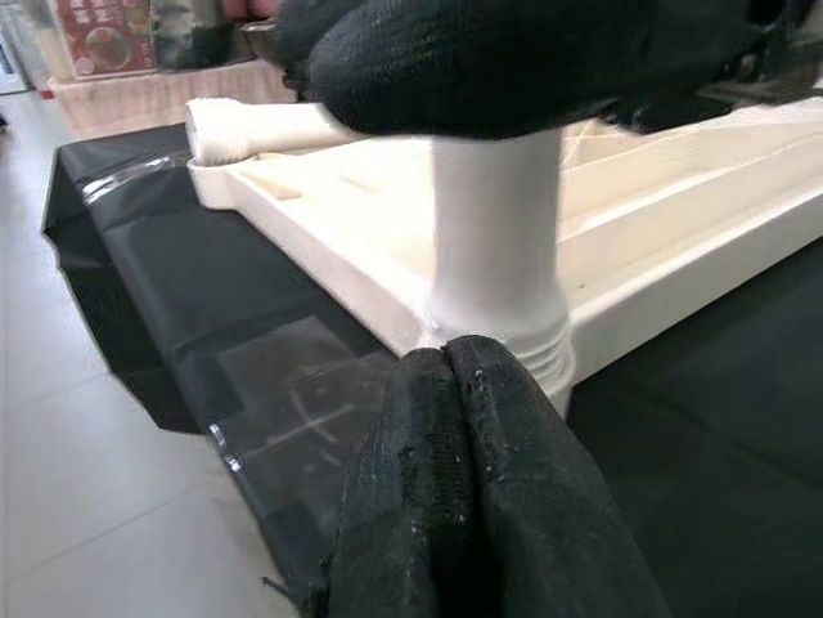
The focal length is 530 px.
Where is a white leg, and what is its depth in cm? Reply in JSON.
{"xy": [495, 289], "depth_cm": 13.7}
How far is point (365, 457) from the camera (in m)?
0.066
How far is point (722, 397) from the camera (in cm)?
18.5
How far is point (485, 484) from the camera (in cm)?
6.2
